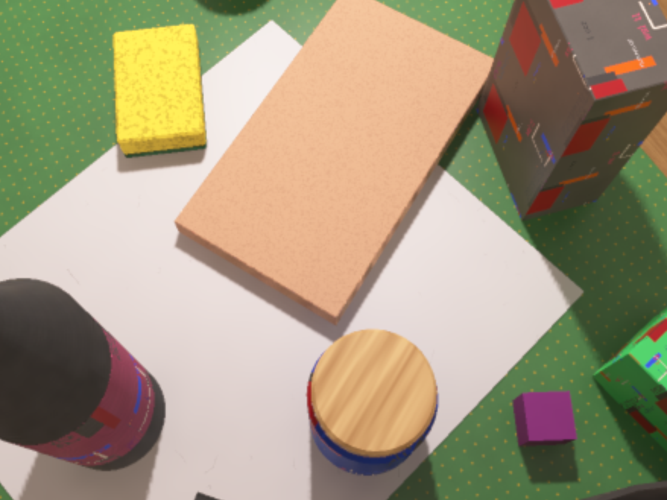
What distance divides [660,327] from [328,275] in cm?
21.7

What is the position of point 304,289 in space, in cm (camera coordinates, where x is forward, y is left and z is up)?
(55.6, 2.1, -2.8)

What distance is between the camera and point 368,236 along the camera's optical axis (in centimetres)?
57.0

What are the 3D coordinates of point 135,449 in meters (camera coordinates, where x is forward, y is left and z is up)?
(0.507, 0.127, -0.128)

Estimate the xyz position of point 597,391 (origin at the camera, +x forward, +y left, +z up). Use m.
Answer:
(0.557, -0.183, -0.098)

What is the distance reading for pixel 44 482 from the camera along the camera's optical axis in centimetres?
53.0

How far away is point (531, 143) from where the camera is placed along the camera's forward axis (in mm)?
541

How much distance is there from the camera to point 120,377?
0.42m

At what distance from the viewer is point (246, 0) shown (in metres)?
0.67

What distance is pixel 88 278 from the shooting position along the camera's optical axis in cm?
58.0

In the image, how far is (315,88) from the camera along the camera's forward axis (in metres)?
0.61

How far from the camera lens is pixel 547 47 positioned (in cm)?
47.6

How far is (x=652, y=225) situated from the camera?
1.969ft
